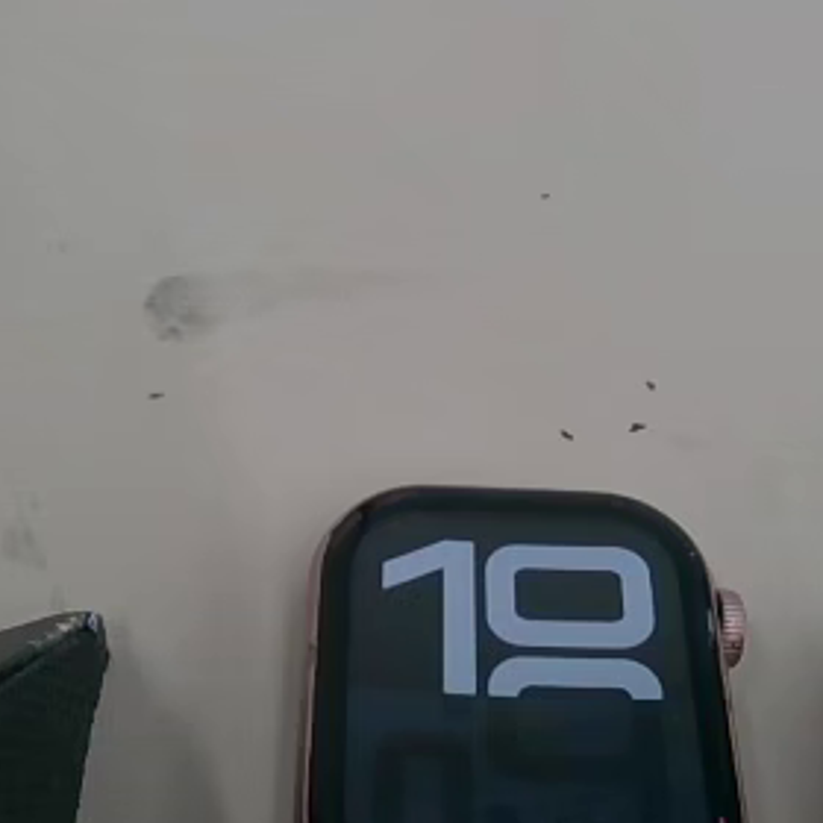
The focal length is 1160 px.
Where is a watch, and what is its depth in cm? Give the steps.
Position in the image: (524, 709)
Endpoints: (308, 706), (731, 723)
Apparent size = √((731 - 308)² + (723 - 706)²) = 423 px
True size ≈ 3.5 cm
Depth = focal length × true size / apparent size = 1160 × 3.5 / 423 = 9.6 cm
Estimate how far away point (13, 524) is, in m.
0.113
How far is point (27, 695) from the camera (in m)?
0.085
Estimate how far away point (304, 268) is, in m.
0.132
